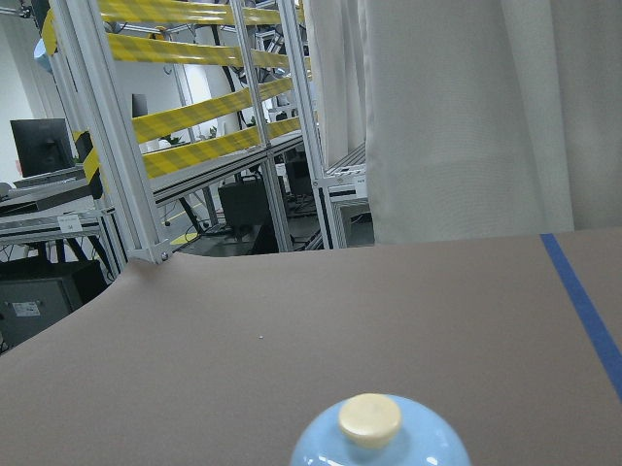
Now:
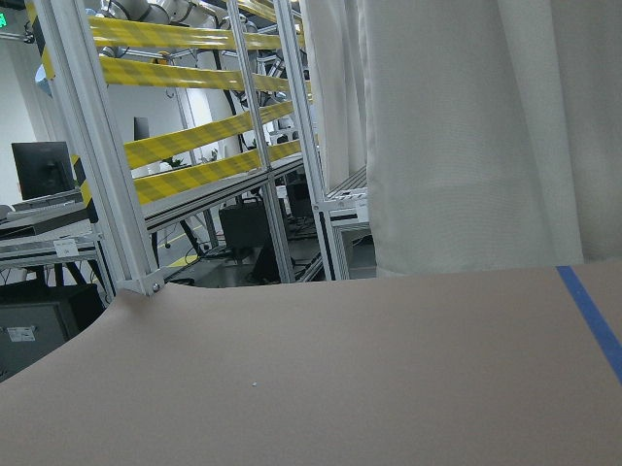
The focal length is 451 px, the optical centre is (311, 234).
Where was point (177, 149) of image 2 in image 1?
[177, 125]
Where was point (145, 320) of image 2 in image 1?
[156, 286]
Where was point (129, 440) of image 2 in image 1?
[150, 384]
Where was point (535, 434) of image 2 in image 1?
[509, 371]
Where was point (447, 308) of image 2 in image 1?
[437, 271]
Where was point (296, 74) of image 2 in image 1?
[296, 50]
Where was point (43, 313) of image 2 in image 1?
[47, 288]
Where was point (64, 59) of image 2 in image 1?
[74, 36]
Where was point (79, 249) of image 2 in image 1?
[82, 225]
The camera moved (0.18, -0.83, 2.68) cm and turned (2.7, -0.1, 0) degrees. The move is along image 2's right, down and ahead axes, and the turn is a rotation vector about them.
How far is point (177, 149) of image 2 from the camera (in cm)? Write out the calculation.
In image 1: (177, 125)
Lens distortion: small
Corrected for the turn = (177, 125) rotated by (-2.7, 0.1, 0) degrees = (179, 147)
Shift in x = 179 - 177 = 2 px, too small to triangulate
Depth ≈ 166.5 cm
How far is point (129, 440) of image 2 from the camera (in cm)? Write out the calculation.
In image 1: (150, 384)
Lens distortion: small
Corrected for the turn = (150, 384) rotated by (-2.7, 0.1, 0) degrees = (148, 408)
Shift in y = 408 - 440 = -32 px
Pixels from centre = 408 - 234 = 174 px
Depth = (focal length × move down - pixels from centre × move ahead) / shift = (451 × (-0.83) - 174 × 2.68) / (-32) = (-374.33 - 466.32) / (-32) = -840.65 / (-32) = 26.3 cm
